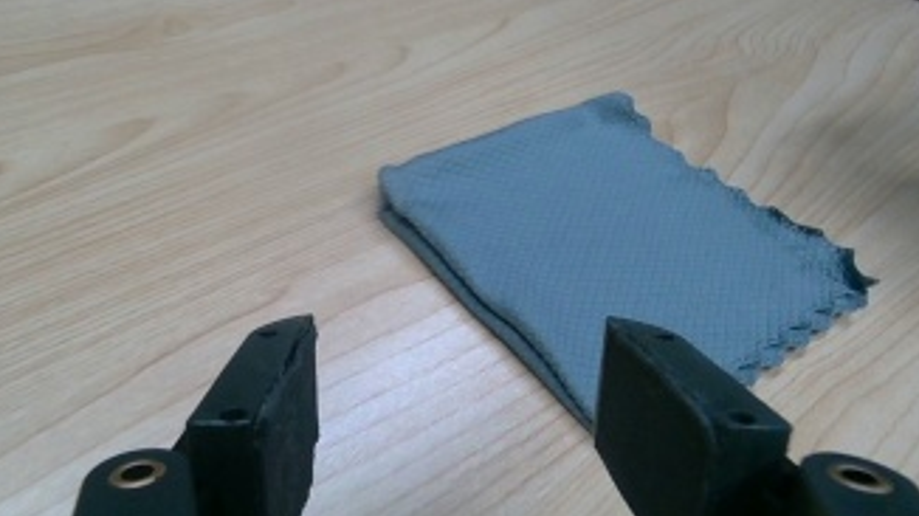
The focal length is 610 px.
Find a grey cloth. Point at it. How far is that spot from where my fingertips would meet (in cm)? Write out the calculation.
Where the fingertips would meet: pixel (452, 371), depth ≈ 11.4 cm
Grey cloth: pixel (565, 221), depth ≈ 21.0 cm
Forward = object depth − fingertip depth = 21.0 − 11.4 = 9.6 cm
Right of the fingertips ≈ 4.7 cm
Down from the fingertips ≈ -4.5 cm
Distance = √(forward² + right² + down²) = √(9.6² + 4.7² + (-4.5)²) = 11.6 cm
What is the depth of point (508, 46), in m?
0.285
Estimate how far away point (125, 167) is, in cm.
20.2
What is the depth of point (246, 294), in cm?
17.5
